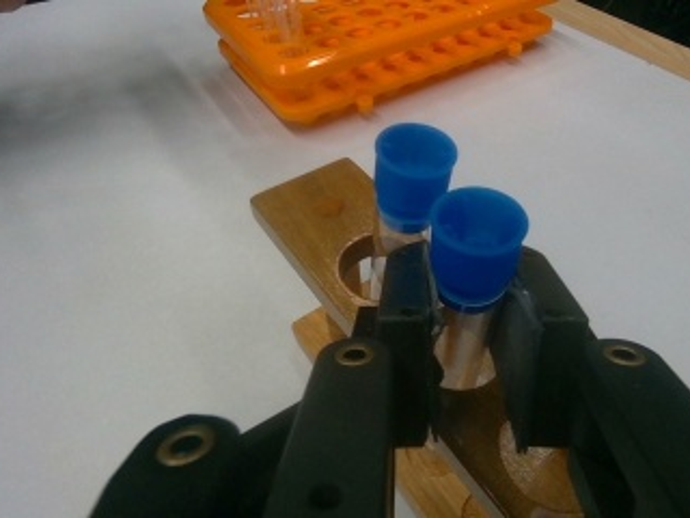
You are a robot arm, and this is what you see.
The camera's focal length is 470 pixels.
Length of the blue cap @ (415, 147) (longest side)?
I'd say 1.8 cm.
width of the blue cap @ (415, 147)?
My estimate is 1.2 cm.
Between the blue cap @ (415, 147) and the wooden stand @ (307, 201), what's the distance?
Approximately 7.0 cm.
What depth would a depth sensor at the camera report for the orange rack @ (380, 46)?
About 29.0 cm.
